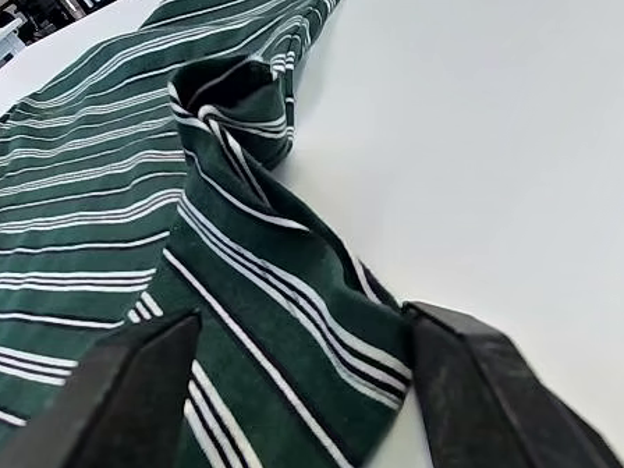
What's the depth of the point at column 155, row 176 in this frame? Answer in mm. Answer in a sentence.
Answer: The distance between the lens and the point at column 155, row 176 is 209 mm.
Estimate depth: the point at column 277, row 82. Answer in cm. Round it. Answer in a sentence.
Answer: Measured from the camera, the point at column 277, row 82 is 16 cm away.
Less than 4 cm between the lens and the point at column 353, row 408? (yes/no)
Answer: No.
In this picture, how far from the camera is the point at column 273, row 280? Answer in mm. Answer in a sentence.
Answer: The z-distance from the camera to the point at column 273, row 280 is 122 mm.
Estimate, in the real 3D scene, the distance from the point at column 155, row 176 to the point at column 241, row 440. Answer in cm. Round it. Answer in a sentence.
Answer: Measured in 3D, the distance from the point at column 155, row 176 to the point at column 241, row 440 is 15 cm.
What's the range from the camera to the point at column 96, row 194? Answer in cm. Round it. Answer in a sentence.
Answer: The camera is separated from the point at column 96, row 194 by 23 cm.
